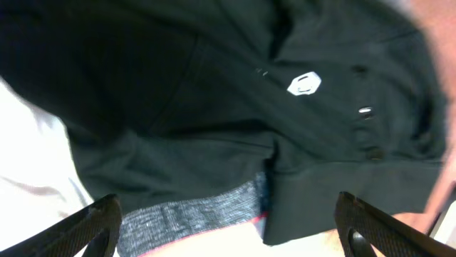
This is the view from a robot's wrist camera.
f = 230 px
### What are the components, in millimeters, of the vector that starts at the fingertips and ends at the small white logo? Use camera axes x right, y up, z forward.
(67, 71, 95)

